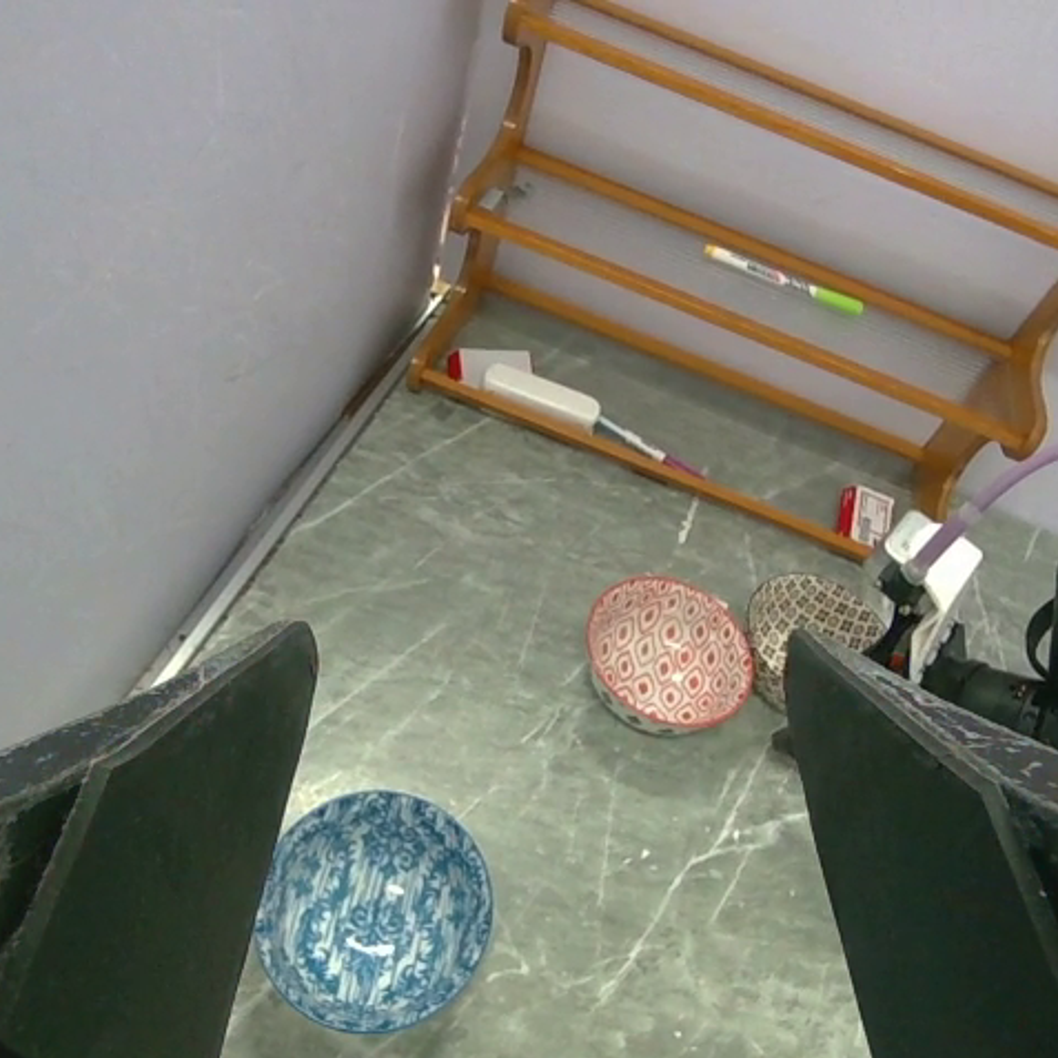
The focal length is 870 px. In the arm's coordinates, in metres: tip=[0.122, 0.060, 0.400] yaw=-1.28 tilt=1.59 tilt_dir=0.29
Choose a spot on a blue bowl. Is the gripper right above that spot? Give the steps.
Blue bowl: at (375, 910)
Where the gripper would land: (361, 1041)
Error right in the picture ≈ 0.002 m
Error up in the picture ≈ 0.073 m
Picture right, in the arm's axes = (cos(yaw), sin(yaw)) = (cos(-1.28), sin(-1.28)) = (0.287, -0.958)
Picture up, in the arm's axes = (-sin(yaw), cos(yaw)) = (0.958, 0.287)
Move = error right × picture right + error up × picture up = 0.002 × (0.287, -0.958) + 0.073 × (0.958, 0.287) = (0.071, 0.019) m
New position = tip + move = (0.122, 0.060) + (0.071, 0.019) = (0.193, 0.079) m
Distance to move = √(0.071² + 0.019²) = 0.073 m
Lined up (within 0.02 m)? 0.073 ≥ 0.02, so no
